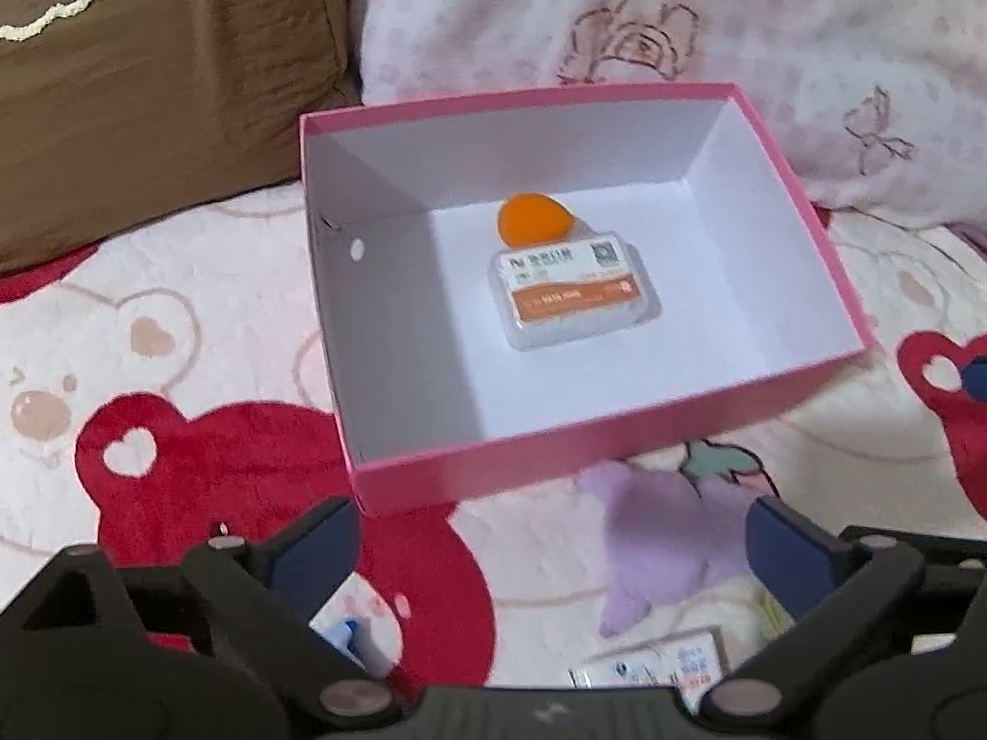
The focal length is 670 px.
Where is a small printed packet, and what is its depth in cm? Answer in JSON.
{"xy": [685, 662], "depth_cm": 32.9}
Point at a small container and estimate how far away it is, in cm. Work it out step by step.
Position in the image: (576, 288)
Endpoints: (497, 304), (641, 273)
Apparent span = √((641 − 497)² + (304 − 273)²) = 147 px
Actual span ≈ 9.6 cm
Depth = focal length × actual span ÷ apparent span = 670 × 9.6 ÷ 147 = 43.8 cm
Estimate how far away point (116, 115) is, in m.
0.34
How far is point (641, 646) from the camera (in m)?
0.34
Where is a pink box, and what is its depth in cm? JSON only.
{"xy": [448, 413], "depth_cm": 39.4}
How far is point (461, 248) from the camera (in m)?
0.45
